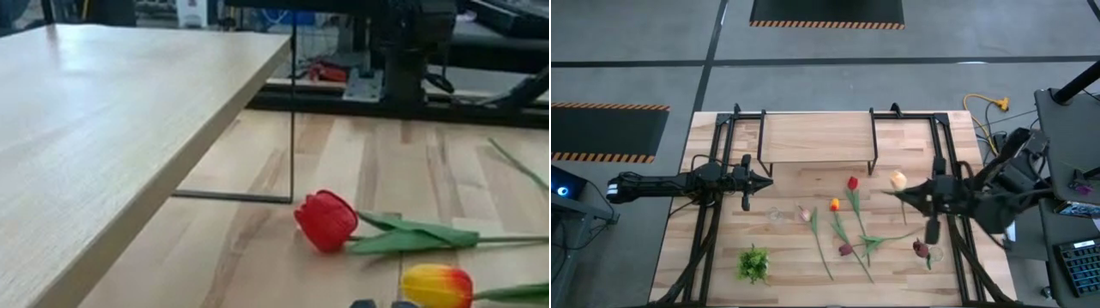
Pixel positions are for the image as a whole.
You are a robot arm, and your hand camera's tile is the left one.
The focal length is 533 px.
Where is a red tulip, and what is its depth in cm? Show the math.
Position in the image: (325, 218)
Opposite edges: (305, 199), (347, 241)
Apparent size = sqrt((347 - 305)^2 + (241 - 199)^2) = 59 px
Physical size ≈ 4.6 cm
Distance from the camera = focal length * physical size / apparent size = 533 * 4.6 / 59 = 41.6 cm
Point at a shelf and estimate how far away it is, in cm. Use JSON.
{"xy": [4, 161], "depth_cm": 17.7}
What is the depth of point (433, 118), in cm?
68.9
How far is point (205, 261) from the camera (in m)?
0.39
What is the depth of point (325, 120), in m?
0.68
